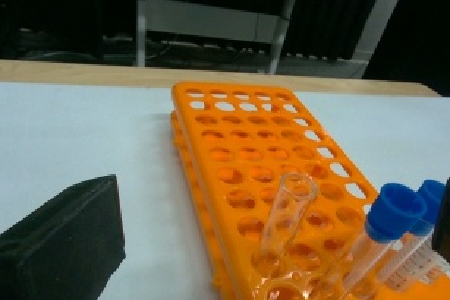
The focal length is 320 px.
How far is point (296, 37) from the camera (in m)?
2.299
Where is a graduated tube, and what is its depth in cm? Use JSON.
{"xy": [296, 193], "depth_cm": 13.0}
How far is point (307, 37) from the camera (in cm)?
232.0
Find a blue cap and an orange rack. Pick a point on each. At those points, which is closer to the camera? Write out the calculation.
Blue cap: at (397, 208), depth ≈ 10.7 cm
Orange rack: at (251, 136), depth ≈ 25.4 cm
Depths: 10.7 < 25.4
Answer: blue cap
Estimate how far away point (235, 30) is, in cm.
172.8
